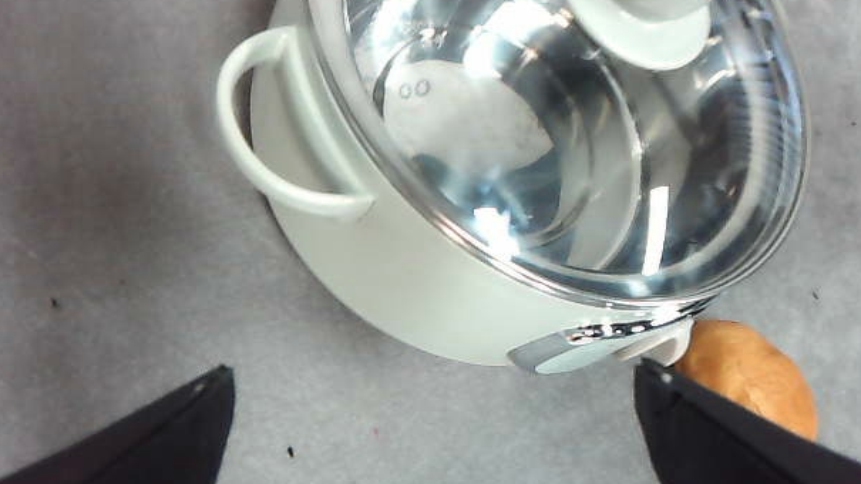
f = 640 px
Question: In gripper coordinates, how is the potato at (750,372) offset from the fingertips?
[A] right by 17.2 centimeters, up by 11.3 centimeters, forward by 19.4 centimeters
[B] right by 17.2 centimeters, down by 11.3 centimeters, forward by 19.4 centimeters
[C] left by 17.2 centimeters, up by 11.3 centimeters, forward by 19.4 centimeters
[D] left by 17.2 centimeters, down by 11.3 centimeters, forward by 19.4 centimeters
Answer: [B]

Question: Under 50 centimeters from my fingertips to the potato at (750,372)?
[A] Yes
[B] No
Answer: [A]

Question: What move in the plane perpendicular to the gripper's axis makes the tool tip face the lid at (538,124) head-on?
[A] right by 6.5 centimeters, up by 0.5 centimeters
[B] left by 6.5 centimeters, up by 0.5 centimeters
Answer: [A]

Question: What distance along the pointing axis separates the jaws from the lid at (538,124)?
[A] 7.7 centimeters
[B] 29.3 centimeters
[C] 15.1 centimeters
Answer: [B]

